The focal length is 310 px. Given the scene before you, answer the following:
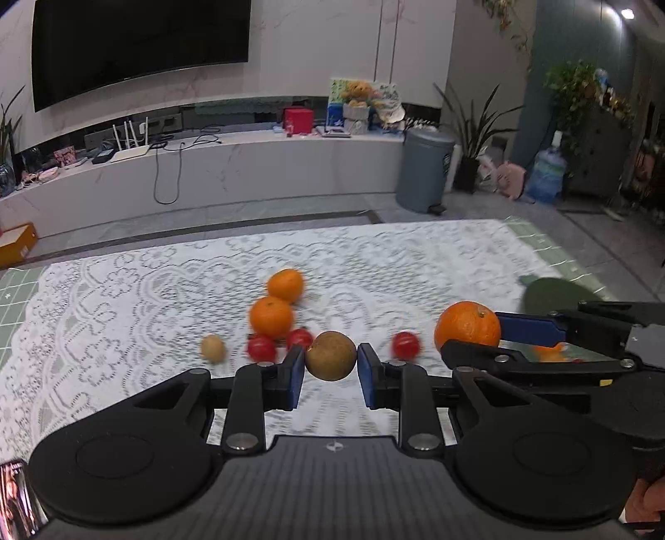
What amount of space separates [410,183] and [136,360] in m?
1.48

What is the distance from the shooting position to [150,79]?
3.748ft

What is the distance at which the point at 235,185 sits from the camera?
1.43 m

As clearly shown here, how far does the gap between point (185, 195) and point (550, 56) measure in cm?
280.8

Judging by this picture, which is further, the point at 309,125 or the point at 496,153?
the point at 496,153

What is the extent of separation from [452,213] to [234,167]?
115.3 cm

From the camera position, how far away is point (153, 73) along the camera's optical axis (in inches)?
42.00

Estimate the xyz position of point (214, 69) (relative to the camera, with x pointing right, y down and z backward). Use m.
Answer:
(-0.603, -1.048, -1.237)

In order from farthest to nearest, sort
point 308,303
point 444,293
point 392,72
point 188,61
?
point 392,72 > point 188,61 > point 444,293 > point 308,303

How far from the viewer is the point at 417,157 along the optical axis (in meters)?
1.40

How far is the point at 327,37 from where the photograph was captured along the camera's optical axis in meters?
1.29

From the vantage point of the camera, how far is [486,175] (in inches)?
72.16

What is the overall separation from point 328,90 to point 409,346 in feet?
5.31

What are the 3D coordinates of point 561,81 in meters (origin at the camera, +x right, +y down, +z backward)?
(1.829, -1.558, -1.591)

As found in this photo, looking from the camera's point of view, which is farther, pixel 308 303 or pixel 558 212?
pixel 558 212

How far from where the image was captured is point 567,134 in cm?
180.5

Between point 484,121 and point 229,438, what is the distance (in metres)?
2.04

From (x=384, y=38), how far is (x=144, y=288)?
1.76 metres

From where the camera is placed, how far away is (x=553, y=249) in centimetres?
54.0

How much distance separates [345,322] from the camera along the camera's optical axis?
13.85 inches

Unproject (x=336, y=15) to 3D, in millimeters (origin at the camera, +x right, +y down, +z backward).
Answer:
(21, -1376, -1210)

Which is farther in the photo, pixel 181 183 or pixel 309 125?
pixel 309 125

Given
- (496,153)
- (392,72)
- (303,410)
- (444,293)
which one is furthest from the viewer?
(496,153)
